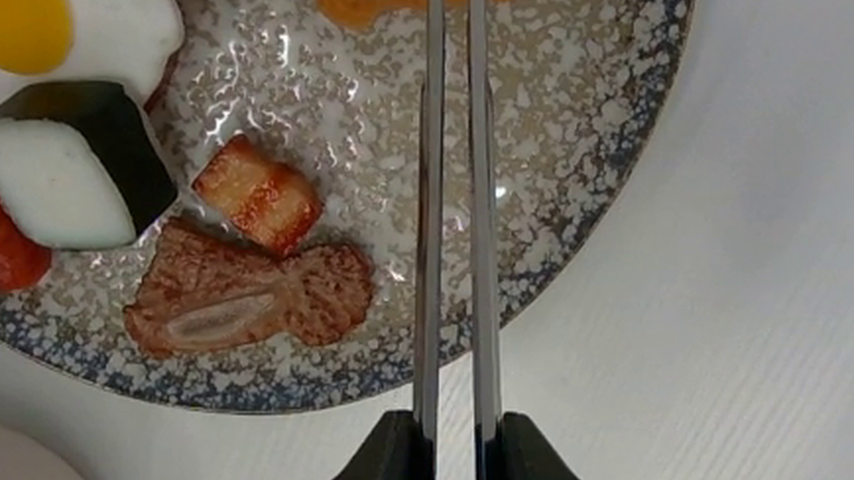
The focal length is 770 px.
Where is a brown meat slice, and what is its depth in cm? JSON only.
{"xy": [211, 296], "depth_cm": 24.4}
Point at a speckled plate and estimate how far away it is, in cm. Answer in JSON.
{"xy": [587, 50], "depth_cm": 22.2}
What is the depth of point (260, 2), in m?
0.224
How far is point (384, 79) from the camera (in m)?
0.230
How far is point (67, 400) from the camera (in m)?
0.279
